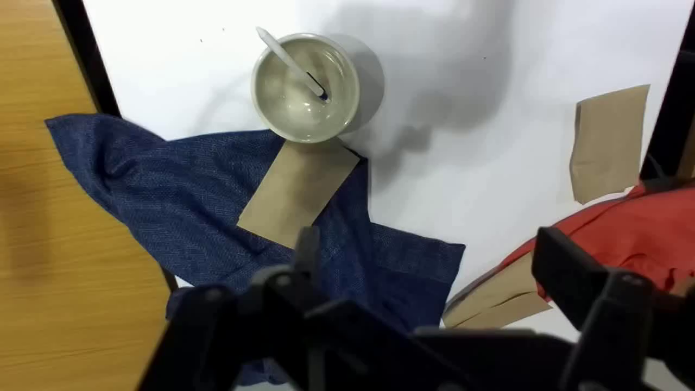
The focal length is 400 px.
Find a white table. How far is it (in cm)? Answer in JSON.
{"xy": [532, 174], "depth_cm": 61.5}
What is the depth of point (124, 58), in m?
0.494
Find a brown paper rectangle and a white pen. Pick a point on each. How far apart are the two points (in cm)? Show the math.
Brown paper rectangle: pixel (298, 187), depth ≈ 57.8 cm
White pen: pixel (293, 65), depth ≈ 46.5 cm
Offset in the image plane ≈ 14.0 cm
Depth offset = 57.8 − 46.5 = 11.3 cm
Straight-line distance = √(offset in the image plane² + depth offset²) = √(14.0² + 11.3²) = 18.0 cm
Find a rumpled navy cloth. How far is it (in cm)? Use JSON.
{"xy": [201, 201], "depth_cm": 57.1}
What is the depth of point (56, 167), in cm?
55.5
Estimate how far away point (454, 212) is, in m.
0.640
